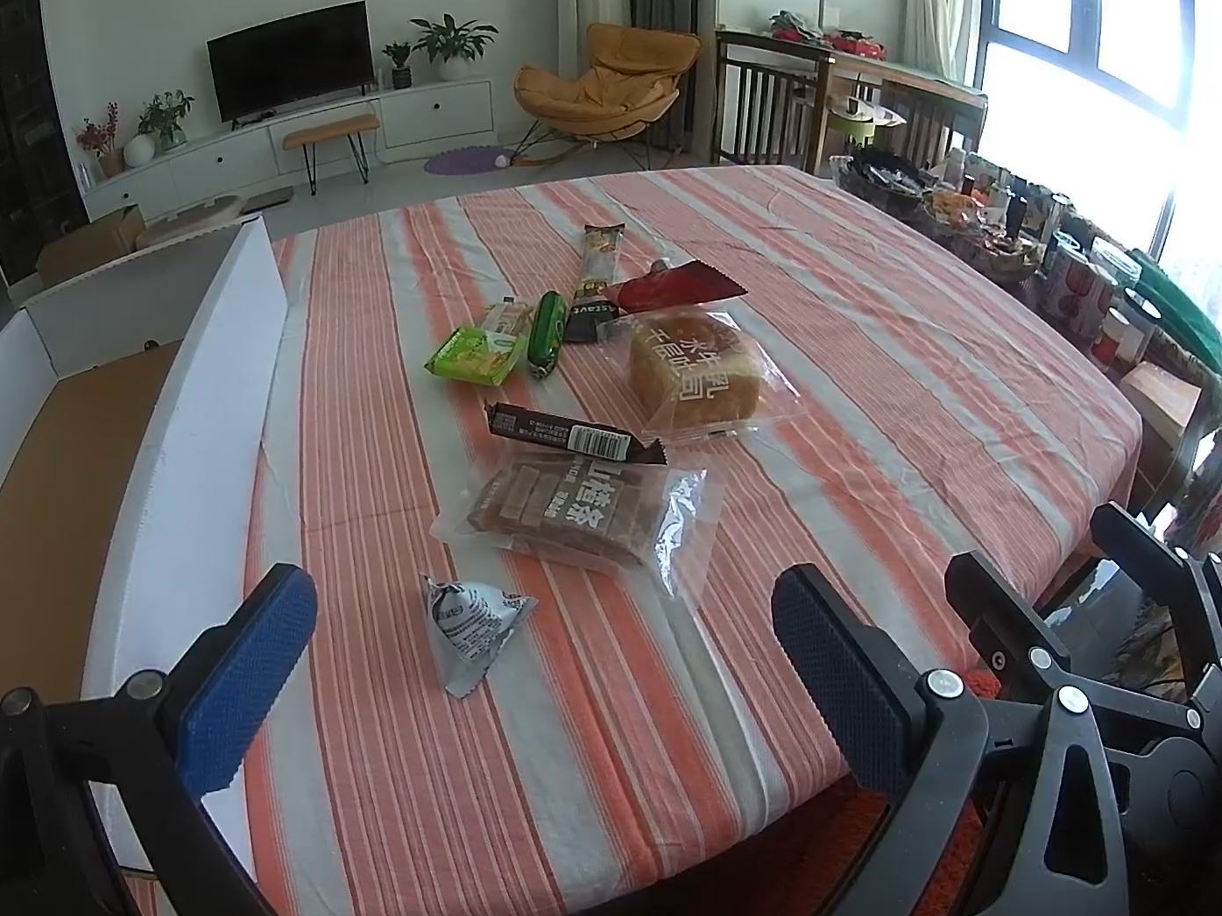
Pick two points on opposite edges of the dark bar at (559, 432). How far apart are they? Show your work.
Real span ≈ 10.4 cm
Edges: (486, 416), (664, 456)
Span in the image = √((664 − 486)² + (456 − 416)²) = 182 px
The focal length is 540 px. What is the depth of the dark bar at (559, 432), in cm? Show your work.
Depth = focal length × real span ÷ span in the image = 540 × 10.4 ÷ 182 = 30.9 cm
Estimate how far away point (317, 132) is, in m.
2.217
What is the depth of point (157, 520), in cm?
17.8
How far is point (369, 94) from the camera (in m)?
2.396
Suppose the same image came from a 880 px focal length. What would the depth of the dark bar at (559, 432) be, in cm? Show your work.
Depth = focal length × real span ÷ span in the image = 880 × 10.4 ÷ 182 = 50.3 cm
